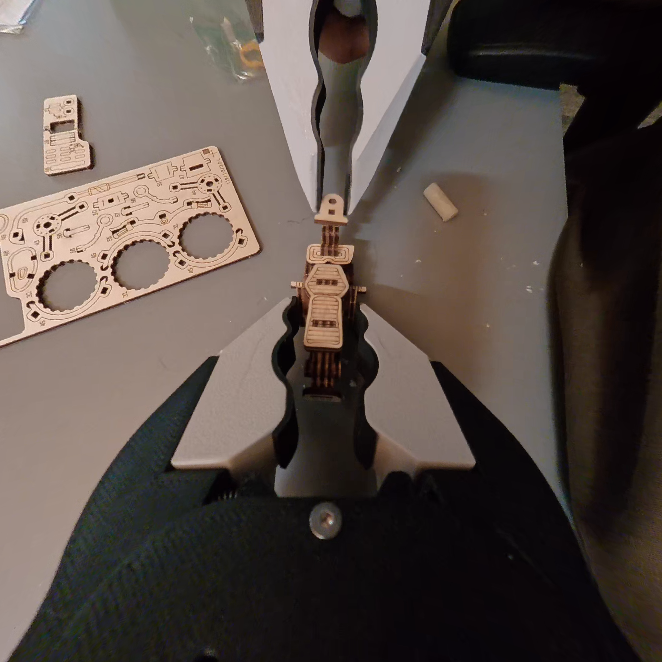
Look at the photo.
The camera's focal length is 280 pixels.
Q: Who is nearer to the camera, the plastic bag seen at (x=236, y=50) or pixel (x=112, y=207)?
A: Pixel (x=112, y=207)
Q: Tell me which of the grey table seen at (x=143, y=376) and the small cut-off panel seen at (x=66, y=138) is more distant from the lens.
A: The small cut-off panel
Q: How far is pixel (x=572, y=190) from me, looking through this camera? No need to be exact.
A: 20 centimeters
Q: Depth check: which is nearer the camera, the small wooden model seen at (x=324, y=315) or the white cylinder seen at (x=440, y=207)?
A: The small wooden model
Q: How far away does pixel (x=101, y=196) sit from the point where this was shot? No need to be exact.
A: 18 centimeters
Q: Please tell me the depth of pixel (x=71, y=193) as seen from the camera. No need to be exact.
A: 18 centimeters
